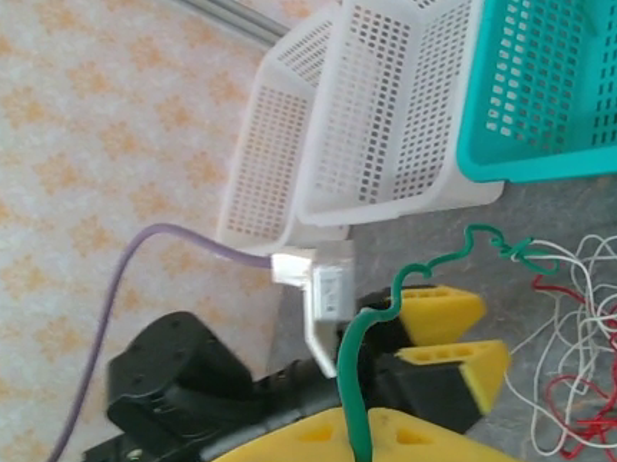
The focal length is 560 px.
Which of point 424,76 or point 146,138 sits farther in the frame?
point 146,138

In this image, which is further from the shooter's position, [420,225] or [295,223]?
[295,223]

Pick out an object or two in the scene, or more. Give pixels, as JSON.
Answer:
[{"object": "green cable", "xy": [351, 379]}]

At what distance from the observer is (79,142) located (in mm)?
810

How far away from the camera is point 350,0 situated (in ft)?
2.298

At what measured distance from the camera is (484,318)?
498 mm

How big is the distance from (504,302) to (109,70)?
2.140ft

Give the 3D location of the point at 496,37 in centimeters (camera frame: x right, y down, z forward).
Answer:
(15.2, -15.8, 43.9)

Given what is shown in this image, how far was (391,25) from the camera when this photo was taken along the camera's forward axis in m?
0.714

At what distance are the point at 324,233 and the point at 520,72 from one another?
34.4cm

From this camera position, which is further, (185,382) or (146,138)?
(146,138)

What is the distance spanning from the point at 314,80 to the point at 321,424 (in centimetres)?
89.0

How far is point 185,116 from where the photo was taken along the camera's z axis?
886mm

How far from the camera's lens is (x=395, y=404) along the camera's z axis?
306 mm

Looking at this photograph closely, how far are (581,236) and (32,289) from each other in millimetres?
671

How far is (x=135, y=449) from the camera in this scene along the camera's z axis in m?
0.377

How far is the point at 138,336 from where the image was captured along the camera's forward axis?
1.136ft

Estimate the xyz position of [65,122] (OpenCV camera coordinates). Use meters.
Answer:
(-0.332, -0.150, 0.804)
